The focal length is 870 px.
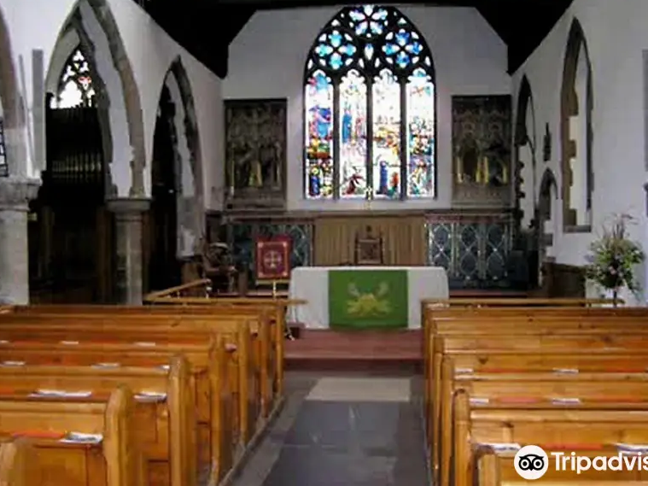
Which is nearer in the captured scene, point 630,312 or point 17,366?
point 17,366

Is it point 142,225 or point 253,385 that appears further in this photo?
point 142,225

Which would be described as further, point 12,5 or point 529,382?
point 12,5

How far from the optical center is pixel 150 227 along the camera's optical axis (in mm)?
13135

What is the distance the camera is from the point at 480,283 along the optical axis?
1572 cm

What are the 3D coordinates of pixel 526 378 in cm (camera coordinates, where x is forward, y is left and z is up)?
(342, -79, -53)

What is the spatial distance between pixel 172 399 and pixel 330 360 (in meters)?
5.61

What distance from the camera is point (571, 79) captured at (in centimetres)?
1157

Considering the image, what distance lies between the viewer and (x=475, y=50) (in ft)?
53.5

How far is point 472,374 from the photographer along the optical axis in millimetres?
3680

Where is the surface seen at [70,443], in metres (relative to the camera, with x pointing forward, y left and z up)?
(2.86, 0.83, -0.66)

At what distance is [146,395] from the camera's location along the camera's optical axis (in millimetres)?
3595

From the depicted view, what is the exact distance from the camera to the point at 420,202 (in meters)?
16.3

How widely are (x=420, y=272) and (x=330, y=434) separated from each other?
209 inches

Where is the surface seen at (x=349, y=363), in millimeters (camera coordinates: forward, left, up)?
(9038, -266, -1250)

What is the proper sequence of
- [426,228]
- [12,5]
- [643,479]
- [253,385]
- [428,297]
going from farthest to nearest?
[426,228]
[428,297]
[12,5]
[253,385]
[643,479]

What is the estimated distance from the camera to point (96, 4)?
32.1 ft

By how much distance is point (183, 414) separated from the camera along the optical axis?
3.66m

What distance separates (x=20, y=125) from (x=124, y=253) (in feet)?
11.6

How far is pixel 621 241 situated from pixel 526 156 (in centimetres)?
663

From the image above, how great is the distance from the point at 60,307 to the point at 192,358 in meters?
3.16

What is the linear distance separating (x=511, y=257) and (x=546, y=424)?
43.1 feet

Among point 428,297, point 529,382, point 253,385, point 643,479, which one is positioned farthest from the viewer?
point 428,297
